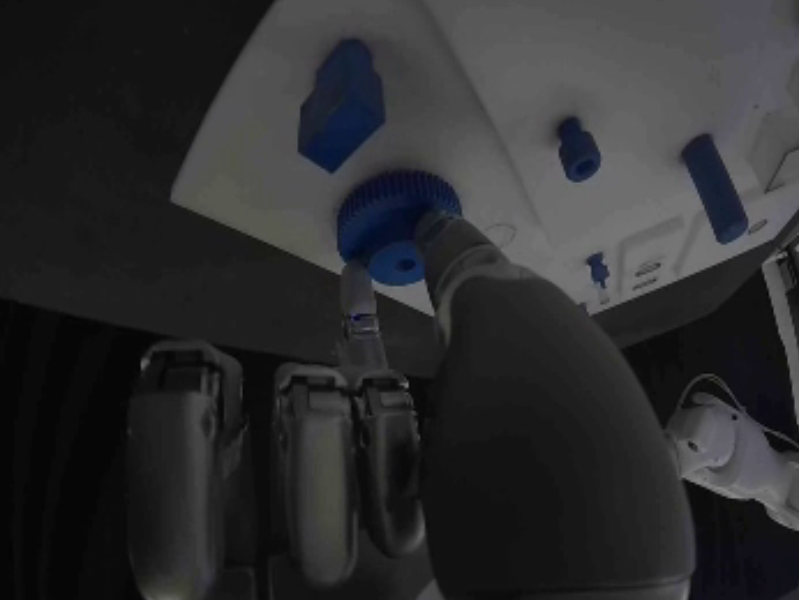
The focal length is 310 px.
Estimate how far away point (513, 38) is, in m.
0.06
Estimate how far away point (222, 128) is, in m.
0.08
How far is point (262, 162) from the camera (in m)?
0.10
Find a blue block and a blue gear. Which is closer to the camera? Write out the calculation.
Blue block: pixel (342, 107), depth ≈ 6.3 cm
Blue gear: pixel (377, 220), depth ≈ 12.8 cm
Depths: 6.3 < 12.8
Answer: blue block
